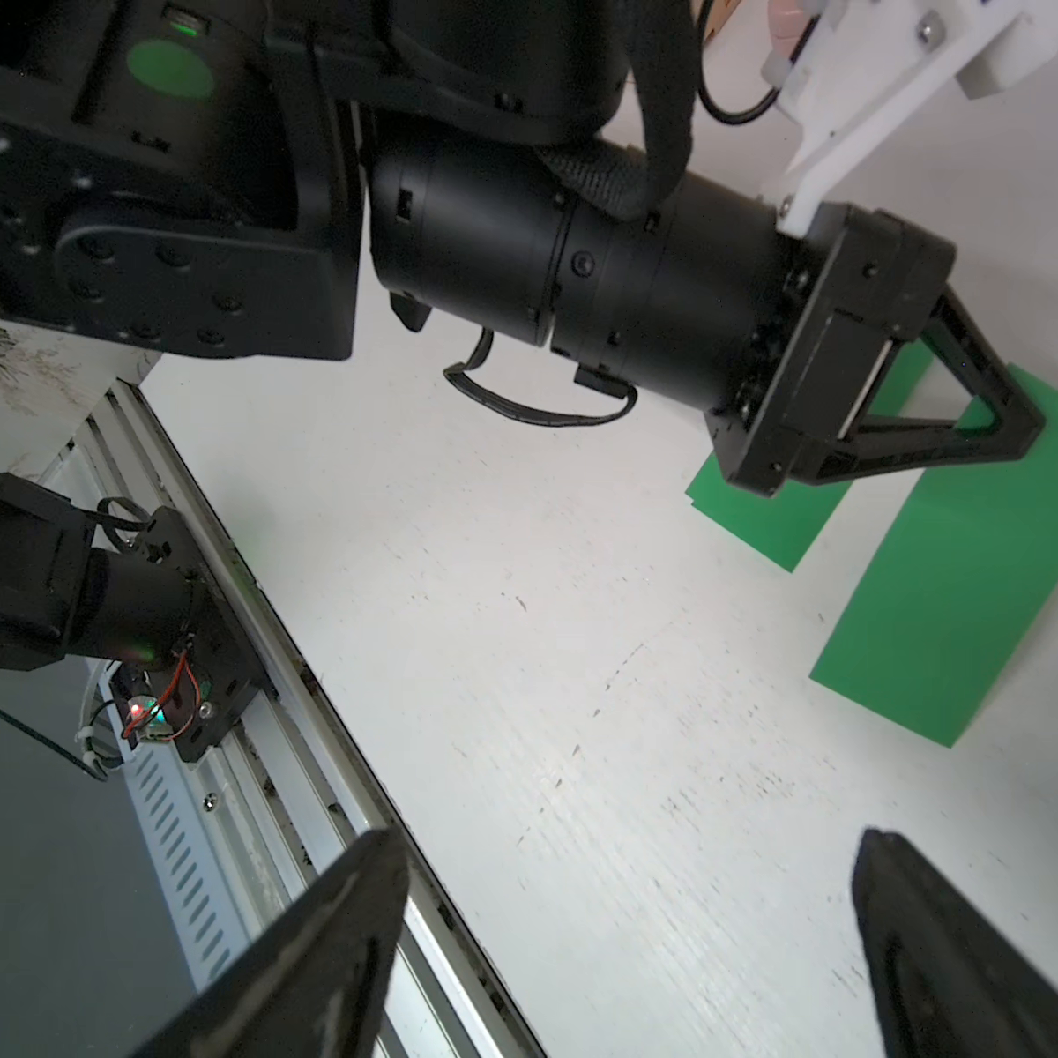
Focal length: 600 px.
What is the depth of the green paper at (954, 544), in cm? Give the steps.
Actual span ≈ 6.0 cm
Opposite edges: (900, 510), (1046, 602)
Span in the image = √((1046 − 900)² + (602 − 510)²) = 173 px
Distance = focal length × actual span / span in the image = 600 × 6.0 / 173 = 20.8 cm
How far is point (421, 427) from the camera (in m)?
0.39
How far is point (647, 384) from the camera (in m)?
0.17
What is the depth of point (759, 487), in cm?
16.2
